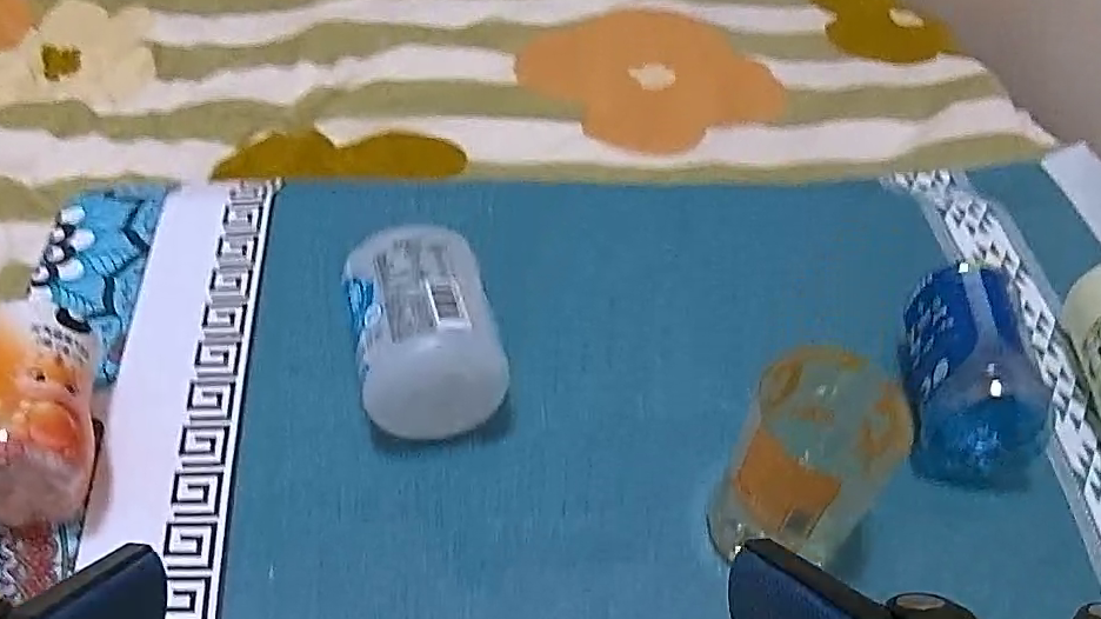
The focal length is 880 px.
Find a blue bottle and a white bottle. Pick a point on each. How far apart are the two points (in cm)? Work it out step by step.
Blue bottle: pixel (971, 372), depth ≈ 32.9 cm
White bottle: pixel (425, 331), depth ≈ 33.9 cm
Difference in the image plane ≈ 23.4 cm
Depth difference = 33.9 − 32.9 = 1.0 cm
Total distance = √(difference in the image plane² + depth difference²) = √(23.4² + 1.0²) = 23.4 cm
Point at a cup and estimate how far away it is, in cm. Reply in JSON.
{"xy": [807, 454], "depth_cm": 27.8}
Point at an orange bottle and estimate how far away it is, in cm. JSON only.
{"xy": [31, 419], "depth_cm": 31.2}
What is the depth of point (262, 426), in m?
0.38
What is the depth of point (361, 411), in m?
0.39
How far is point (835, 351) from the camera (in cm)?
30.4
